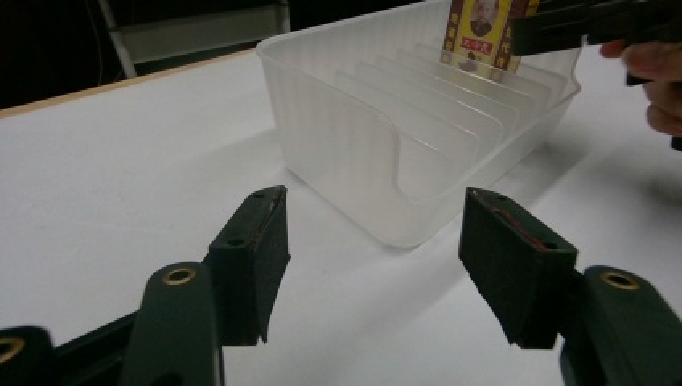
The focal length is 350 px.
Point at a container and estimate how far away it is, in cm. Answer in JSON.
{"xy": [451, 142], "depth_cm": 21.0}
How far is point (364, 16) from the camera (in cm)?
26.5
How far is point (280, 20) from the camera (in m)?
1.70
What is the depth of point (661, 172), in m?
0.28
